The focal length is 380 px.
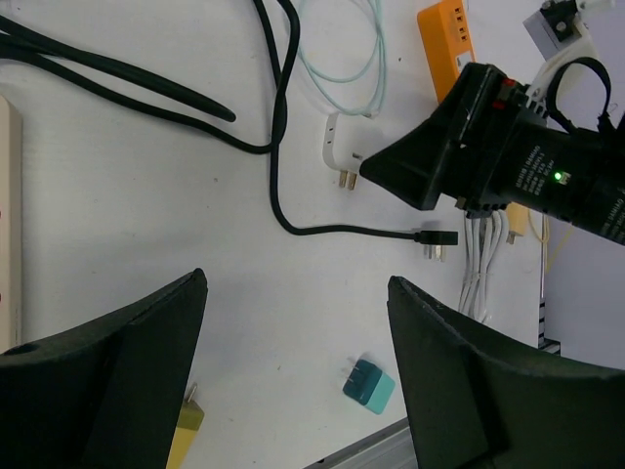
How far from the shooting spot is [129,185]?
0.880ft

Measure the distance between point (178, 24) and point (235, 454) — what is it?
0.35 metres

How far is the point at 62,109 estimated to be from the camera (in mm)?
242

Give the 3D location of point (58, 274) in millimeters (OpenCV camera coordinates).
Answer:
(-164, 24, 246)

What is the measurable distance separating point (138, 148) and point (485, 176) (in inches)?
9.70

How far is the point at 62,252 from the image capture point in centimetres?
24.6

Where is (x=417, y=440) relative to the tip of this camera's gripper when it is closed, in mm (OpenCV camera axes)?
(36, 41, -40)

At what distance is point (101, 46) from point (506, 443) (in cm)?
30.4

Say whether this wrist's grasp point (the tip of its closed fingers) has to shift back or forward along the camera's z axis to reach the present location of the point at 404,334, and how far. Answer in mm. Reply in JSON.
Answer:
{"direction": "back", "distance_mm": 26}

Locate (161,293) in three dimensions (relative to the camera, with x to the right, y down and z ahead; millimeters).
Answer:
(-46, 17, 117)

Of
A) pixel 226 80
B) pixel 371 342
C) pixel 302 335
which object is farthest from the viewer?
pixel 371 342

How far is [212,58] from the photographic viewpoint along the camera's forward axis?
11.77 inches

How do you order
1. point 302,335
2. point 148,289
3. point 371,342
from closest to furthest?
point 148,289 < point 302,335 < point 371,342

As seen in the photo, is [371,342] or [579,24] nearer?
[579,24]

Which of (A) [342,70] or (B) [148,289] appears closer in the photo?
(B) [148,289]

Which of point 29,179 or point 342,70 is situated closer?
point 29,179

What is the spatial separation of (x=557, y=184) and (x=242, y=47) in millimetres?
258

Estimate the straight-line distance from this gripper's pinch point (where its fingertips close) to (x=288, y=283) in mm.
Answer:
207

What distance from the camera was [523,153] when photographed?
0.848 ft

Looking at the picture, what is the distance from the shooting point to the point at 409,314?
0.12 meters

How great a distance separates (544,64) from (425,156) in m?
0.10

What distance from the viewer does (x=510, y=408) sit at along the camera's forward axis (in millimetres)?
60

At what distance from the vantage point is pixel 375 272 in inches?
16.61

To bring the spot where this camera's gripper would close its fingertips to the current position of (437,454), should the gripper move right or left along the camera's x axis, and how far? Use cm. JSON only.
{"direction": "right", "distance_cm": 3.7}

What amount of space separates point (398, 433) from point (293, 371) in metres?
0.19

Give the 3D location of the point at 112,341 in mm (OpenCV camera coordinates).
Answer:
(-43, 23, 83)

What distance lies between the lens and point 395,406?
45.6 centimetres
